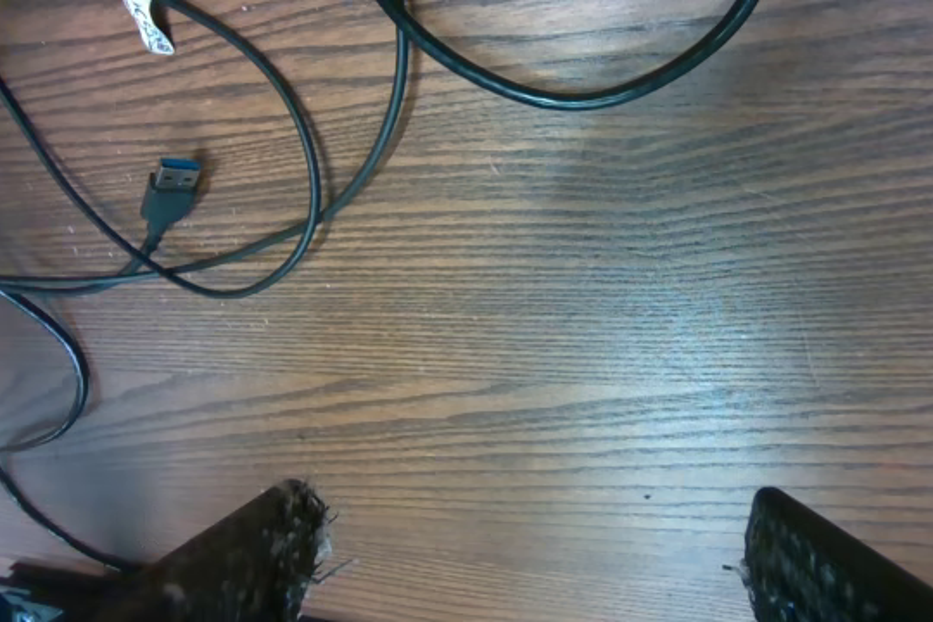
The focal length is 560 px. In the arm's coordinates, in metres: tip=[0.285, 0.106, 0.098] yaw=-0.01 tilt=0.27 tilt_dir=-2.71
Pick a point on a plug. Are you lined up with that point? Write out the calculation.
Plug: at (171, 184)
Going straight down, the gripper lands at: (621, 253)
Error right in the image ≈ -0.173 m
Error up in the image ≈ 0.010 m
Image right, in the arm's axes = (cos(yaw), sin(yaw)) = (cos(-0.01), sin(-0.01)) = (1.000, -0.010)
Image up, in the arm's axes = (-sin(yaw), cos(yaw)) = (0.010, 1.000)
Move = error right * image right + error up * image up = -0.173 * (1.000, -0.010) + 0.010 * (0.010, 1.000) = (-0.173, 0.012) m
Goal = tip + move = (0.285, 0.106) + (-0.173, 0.012) = (0.112, 0.118) m
Length of the move = sqrt((-0.173)^2 + 0.012^2) = 0.173 m
Lined up (within 0.02 m)? 0.173 >= 0.02, so no
